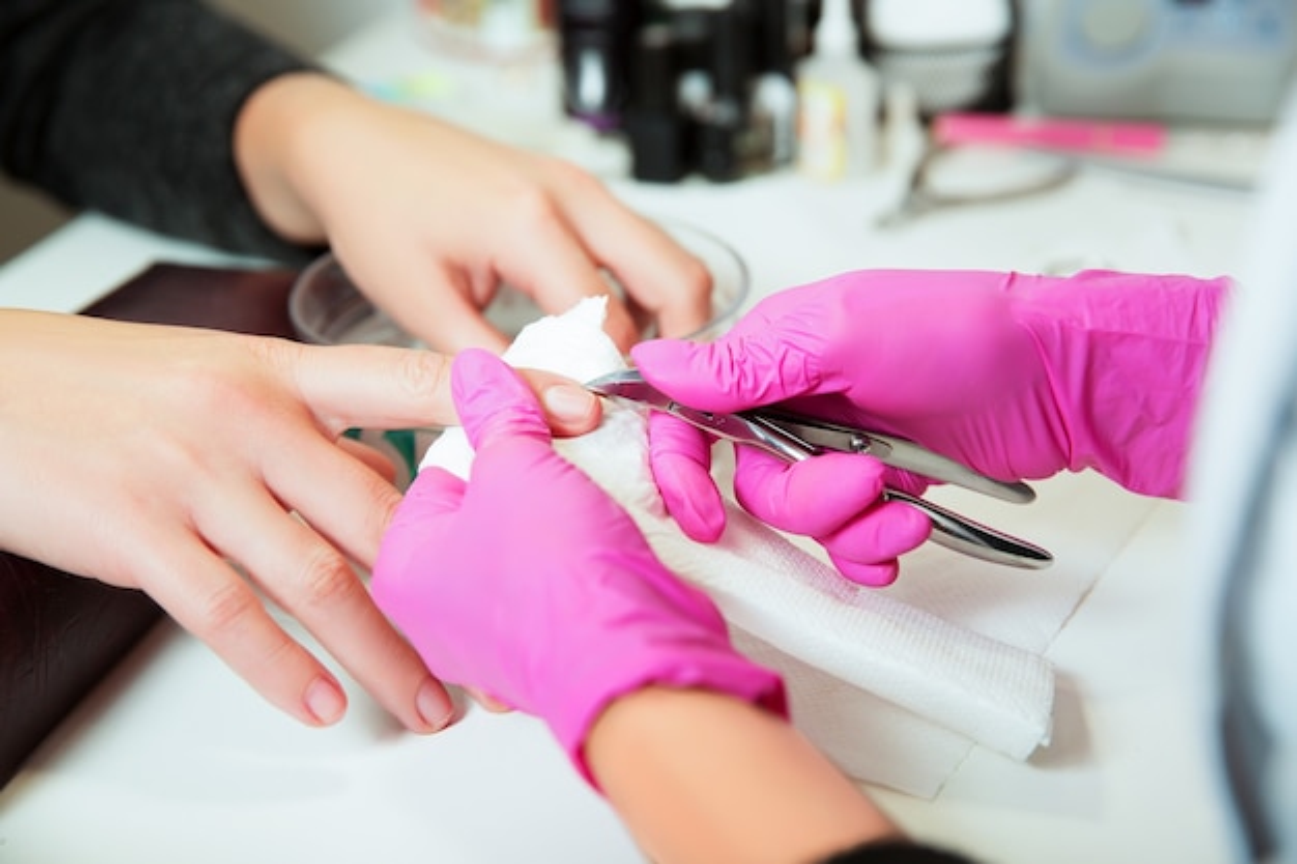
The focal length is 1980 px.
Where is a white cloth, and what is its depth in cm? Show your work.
Pixel: (833, 624)
Endpoints: (510, 357), (1045, 736)
Apparent size = √((1045 - 510)² + (736 - 357)²) = 656 px
Real size ≈ 16.5 cm
Distance = focal length × real size / apparent size = 1980 × 16.5 / 656 = 49.8 cm
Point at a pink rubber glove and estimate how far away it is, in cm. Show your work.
Pixel: (939, 394)
Endpoints: (653, 436), (1208, 349)
Apparent size = √((1208 - 653)² + (436 - 349)²) = 562 px
Real size ≈ 14.8 cm
Distance = focal length × real size / apparent size = 1980 × 14.8 / 562 = 52.1 cm
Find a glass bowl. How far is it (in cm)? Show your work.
Pixel: (508, 309)
Endpoints: (289, 313), (748, 280)
Apparent size = √((748 - 289)² + (313 - 280)²) = 460 px
Real size ≈ 15.4 cm
Distance = focal length × real size / apparent size = 1980 × 15.4 / 460 = 66.3 cm
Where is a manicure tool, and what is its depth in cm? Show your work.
Pixel: (852, 440)
Endpoints: (587, 382), (1051, 556)
Apparent size = √((1051 - 587)² + (556 - 382)²) = 496 px
Real size ≈ 13.0 cm
Distance = focal length × real size / apparent size = 1980 × 13.0 / 496 = 51.9 cm
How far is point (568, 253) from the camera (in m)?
0.616
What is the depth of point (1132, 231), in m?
0.736
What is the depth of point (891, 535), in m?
0.496
